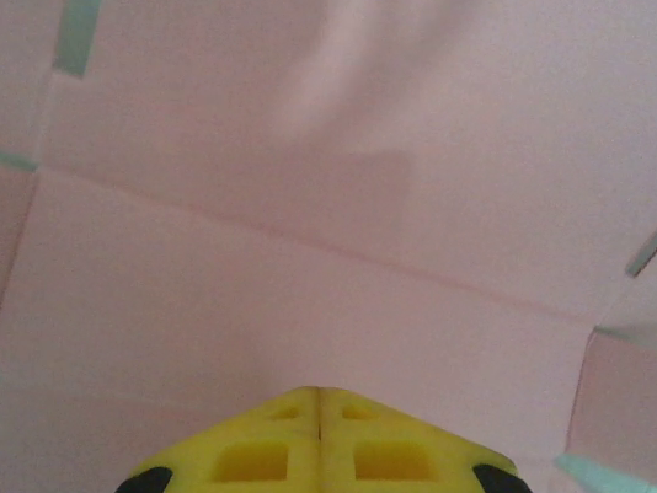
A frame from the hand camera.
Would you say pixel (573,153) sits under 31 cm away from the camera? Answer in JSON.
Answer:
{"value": true}
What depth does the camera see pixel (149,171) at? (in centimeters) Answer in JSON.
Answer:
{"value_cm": 10.1}
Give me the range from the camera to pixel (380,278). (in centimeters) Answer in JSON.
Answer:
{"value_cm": 12.2}
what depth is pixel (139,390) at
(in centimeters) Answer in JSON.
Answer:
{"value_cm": 9.9}
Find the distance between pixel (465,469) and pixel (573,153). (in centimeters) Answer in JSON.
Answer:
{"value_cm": 9.3}
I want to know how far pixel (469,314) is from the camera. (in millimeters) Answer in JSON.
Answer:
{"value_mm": 131}
